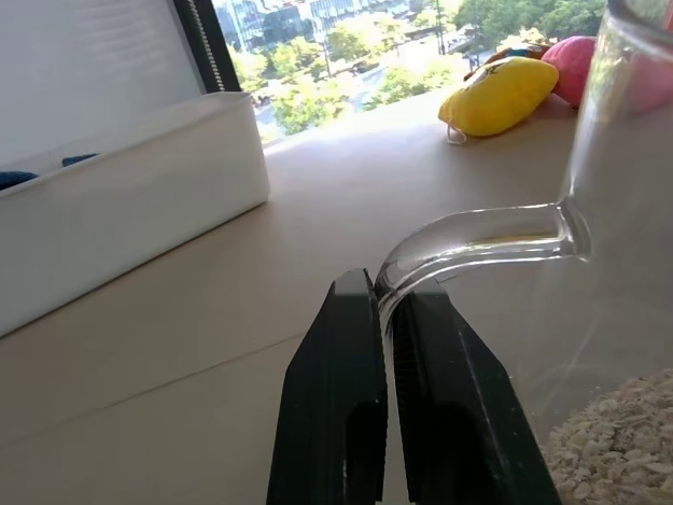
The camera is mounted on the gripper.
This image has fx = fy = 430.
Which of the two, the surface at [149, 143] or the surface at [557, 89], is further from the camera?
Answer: surface at [557, 89]
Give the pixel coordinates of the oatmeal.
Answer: [617, 443]
